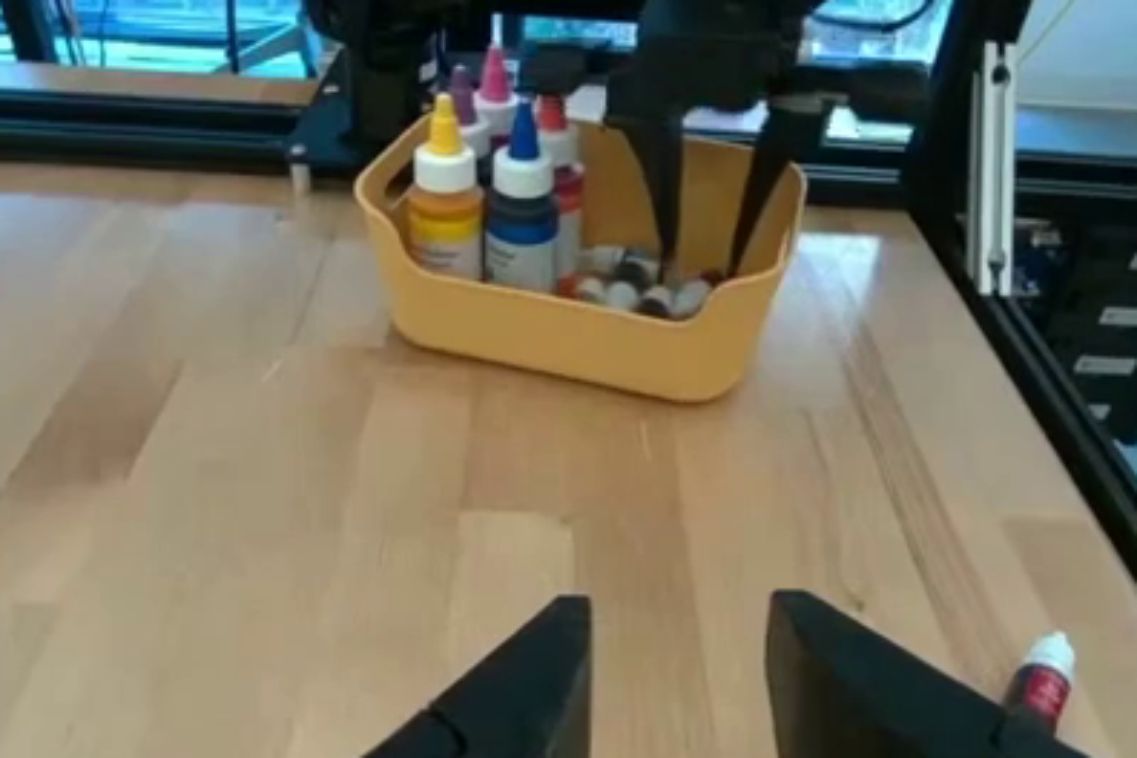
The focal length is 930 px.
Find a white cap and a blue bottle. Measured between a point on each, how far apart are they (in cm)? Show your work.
White cap: pixel (440, 170), depth: about 41.8 cm
Blue bottle: pixel (523, 216), depth: about 43.2 cm
Difference across the image: about 4.1 cm
Depth difference = 43.2 - 41.8 = 1.4 cm
Straight-line distance = sqrt(difference across the image^2 + depth difference^2) = sqrt(4.1^2 + 1.4^2) = 4.3 cm
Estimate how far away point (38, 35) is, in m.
1.916
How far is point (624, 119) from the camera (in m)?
0.405
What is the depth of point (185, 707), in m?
0.312
